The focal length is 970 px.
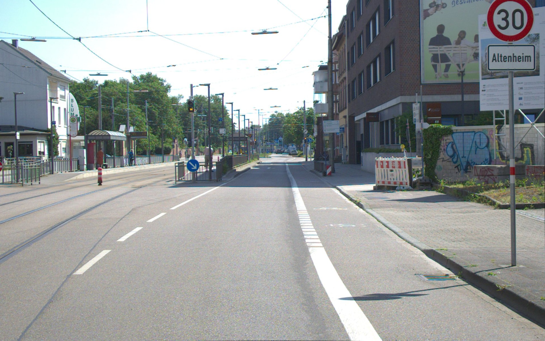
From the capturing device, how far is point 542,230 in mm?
17926

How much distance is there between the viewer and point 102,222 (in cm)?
2071

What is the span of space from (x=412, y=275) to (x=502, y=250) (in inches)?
108

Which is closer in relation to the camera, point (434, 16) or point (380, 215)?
point (380, 215)

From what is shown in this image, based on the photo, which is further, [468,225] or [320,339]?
[468,225]

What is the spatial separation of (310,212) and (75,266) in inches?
456

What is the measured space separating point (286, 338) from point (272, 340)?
23cm

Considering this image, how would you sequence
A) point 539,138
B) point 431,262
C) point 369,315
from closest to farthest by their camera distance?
point 369,315 → point 431,262 → point 539,138

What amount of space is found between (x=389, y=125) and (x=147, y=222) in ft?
139

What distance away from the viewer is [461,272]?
12645mm

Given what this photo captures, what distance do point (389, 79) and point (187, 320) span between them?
51695mm

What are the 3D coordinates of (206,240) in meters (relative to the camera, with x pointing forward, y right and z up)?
(16.82, -1.11, -1.26)

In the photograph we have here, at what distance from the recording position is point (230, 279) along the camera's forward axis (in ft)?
38.8

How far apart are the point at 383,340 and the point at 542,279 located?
373 cm

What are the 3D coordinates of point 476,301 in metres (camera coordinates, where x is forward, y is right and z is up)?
(10.28, 2.18, -1.41)

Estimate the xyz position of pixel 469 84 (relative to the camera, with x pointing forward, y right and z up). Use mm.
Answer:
(49781, 10191, 4213)

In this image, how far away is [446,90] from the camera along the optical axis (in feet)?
164

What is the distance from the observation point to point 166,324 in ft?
28.9

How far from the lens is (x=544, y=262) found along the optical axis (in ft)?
40.8

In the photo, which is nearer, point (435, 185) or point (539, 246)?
point (539, 246)

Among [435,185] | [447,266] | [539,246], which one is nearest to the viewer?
[447,266]

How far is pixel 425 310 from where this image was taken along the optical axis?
9.63 m

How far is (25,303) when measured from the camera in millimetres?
9790
